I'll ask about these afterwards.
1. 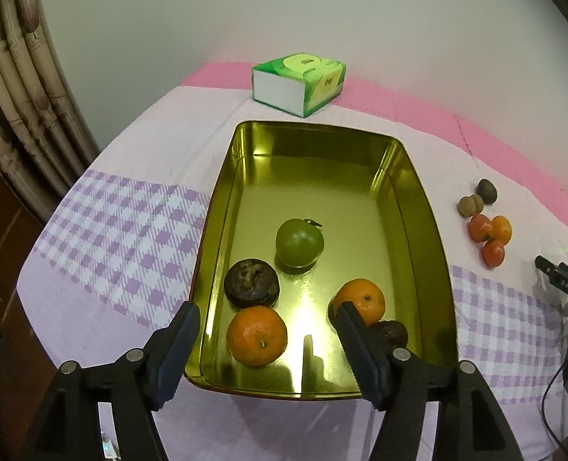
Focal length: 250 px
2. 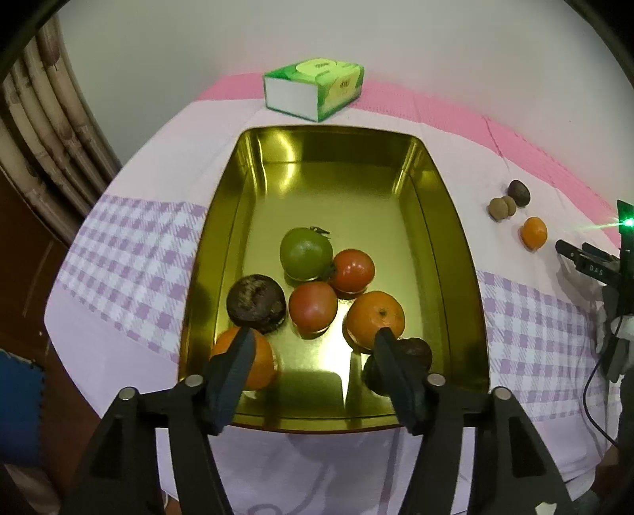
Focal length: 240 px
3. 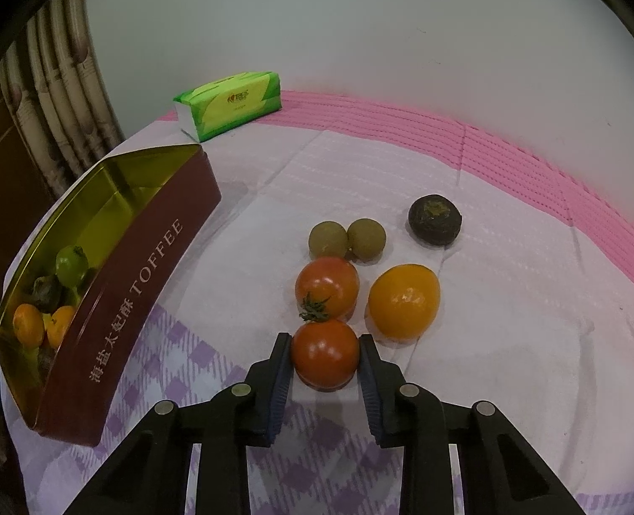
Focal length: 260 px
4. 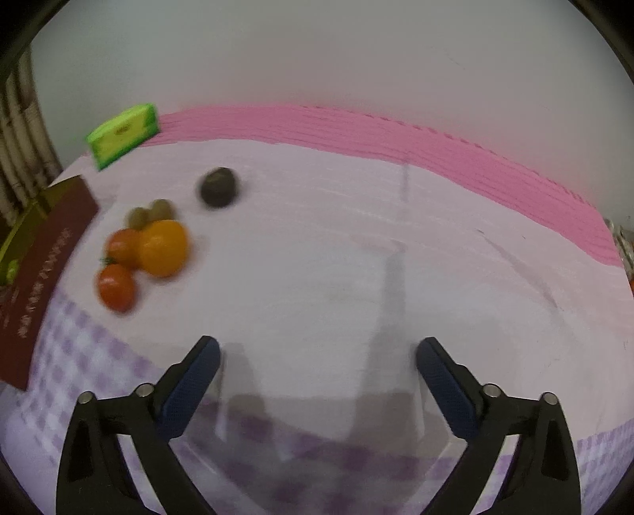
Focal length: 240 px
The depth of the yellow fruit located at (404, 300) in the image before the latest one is 11 centimetres.
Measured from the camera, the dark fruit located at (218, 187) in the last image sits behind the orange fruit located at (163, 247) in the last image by 5 centimetres.
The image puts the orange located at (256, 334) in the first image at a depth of 14 centimetres.
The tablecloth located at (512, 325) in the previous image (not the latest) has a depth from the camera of 12 centimetres.
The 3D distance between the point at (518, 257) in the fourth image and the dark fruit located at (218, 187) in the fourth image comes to 26 centimetres.
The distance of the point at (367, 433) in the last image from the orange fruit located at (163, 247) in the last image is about 15 centimetres.
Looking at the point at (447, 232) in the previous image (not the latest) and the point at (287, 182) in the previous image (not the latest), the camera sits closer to the point at (447, 232) in the previous image (not the latest).
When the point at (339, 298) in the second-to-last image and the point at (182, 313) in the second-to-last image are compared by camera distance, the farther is the point at (182, 313) in the second-to-last image.
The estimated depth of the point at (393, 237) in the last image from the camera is 17 centimetres.
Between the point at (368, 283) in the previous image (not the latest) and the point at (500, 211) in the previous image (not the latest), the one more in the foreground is the point at (368, 283) in the previous image (not the latest).
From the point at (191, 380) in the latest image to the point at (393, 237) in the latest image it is 15 centimetres.
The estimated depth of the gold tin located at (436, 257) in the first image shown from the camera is 17 centimetres.
